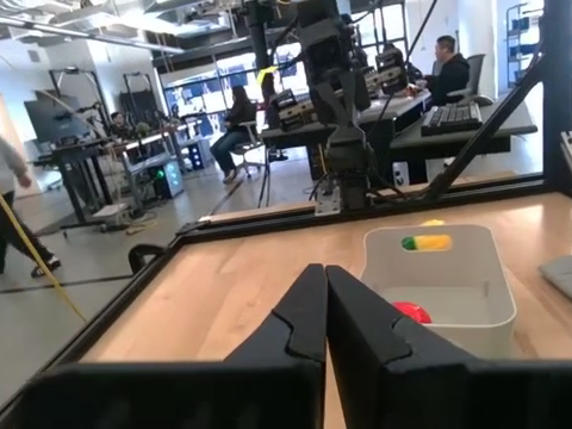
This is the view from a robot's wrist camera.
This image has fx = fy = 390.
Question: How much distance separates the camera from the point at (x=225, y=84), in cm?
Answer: 471.5

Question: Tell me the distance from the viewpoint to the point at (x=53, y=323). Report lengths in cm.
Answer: 238.9

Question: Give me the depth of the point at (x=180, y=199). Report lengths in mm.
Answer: 4308

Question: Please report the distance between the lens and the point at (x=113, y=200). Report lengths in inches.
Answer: 166.4

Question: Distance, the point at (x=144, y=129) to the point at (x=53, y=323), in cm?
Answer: 250.9

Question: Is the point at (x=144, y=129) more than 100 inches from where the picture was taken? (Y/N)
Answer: Y.

